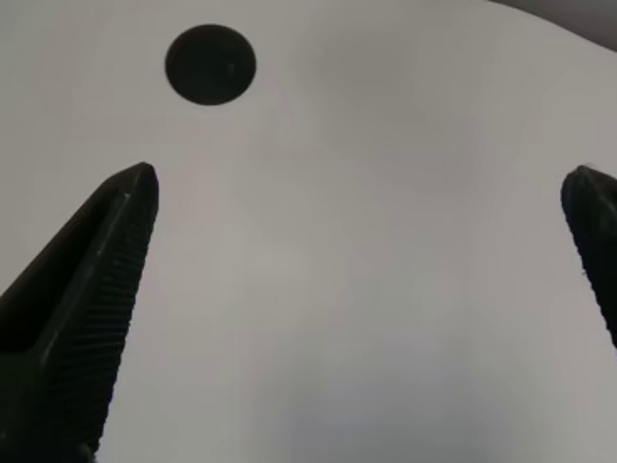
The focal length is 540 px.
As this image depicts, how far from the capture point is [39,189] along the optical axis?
1.067ft

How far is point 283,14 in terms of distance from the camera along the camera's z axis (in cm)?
36.3

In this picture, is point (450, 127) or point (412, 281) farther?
point (450, 127)

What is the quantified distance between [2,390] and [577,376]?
1.105ft

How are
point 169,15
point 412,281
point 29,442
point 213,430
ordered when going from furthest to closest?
point 169,15, point 412,281, point 213,430, point 29,442

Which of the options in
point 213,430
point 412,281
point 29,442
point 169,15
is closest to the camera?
point 29,442

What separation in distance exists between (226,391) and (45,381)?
0.247 meters

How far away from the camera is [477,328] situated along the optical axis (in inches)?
13.04

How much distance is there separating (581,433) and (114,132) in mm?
337

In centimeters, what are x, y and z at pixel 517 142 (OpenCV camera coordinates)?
(14.1, -6.0, 35.9)

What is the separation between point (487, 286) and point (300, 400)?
5.26 inches

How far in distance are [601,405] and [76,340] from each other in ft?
1.102

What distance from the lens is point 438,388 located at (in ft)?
1.056

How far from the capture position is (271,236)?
1.088 ft

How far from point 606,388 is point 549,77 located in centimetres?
20.9

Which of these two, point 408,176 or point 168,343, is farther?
point 408,176

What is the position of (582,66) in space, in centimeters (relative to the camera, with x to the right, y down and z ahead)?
(19.6, -11.8, 37.5)

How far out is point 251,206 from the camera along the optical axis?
0.334m

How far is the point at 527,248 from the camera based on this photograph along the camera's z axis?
13.56 inches

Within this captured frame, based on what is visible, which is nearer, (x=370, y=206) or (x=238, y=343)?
(x=238, y=343)

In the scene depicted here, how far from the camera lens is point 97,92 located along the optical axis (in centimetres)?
34.0

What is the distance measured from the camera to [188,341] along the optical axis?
12.41 inches

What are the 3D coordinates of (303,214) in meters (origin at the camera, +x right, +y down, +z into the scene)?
(-0.003, -0.011, 0.336)
